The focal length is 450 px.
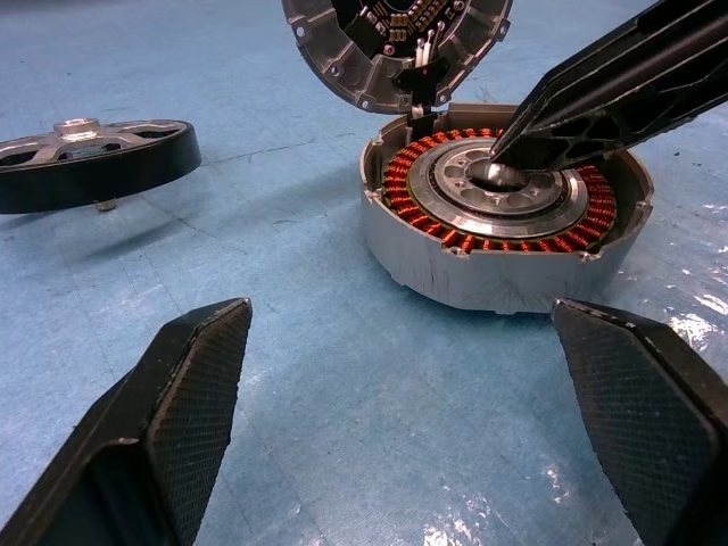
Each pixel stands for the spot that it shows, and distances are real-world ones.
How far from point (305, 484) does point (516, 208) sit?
3.99 inches

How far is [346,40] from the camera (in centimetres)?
15.4

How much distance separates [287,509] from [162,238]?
0.384 ft

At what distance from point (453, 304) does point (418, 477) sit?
5.0 cm

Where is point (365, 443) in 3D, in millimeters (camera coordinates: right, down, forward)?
(1, 44, 117)

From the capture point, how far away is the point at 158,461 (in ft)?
0.200

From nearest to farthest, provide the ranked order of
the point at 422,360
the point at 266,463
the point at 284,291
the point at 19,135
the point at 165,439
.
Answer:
the point at 165,439
the point at 266,463
the point at 422,360
the point at 284,291
the point at 19,135

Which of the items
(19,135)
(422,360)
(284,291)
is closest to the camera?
(422,360)

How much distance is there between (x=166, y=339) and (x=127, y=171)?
0.102m

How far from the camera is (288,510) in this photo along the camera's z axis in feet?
0.347

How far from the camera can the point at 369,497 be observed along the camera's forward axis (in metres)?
0.108

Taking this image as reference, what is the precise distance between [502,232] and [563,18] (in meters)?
0.327

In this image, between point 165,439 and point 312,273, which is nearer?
point 165,439

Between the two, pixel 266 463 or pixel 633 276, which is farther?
pixel 633 276

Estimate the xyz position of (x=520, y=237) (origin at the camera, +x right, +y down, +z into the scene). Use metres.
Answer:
(0.047, -0.011, 0.133)

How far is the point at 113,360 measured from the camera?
13.7 centimetres

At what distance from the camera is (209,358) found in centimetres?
8.0

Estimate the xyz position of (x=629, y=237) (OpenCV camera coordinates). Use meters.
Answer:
(0.074, -0.011, 0.123)

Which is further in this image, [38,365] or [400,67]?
[400,67]

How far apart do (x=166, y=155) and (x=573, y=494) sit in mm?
168

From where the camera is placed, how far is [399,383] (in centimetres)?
12.9

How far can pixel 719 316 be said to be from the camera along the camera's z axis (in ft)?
0.478

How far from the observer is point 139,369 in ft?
0.230
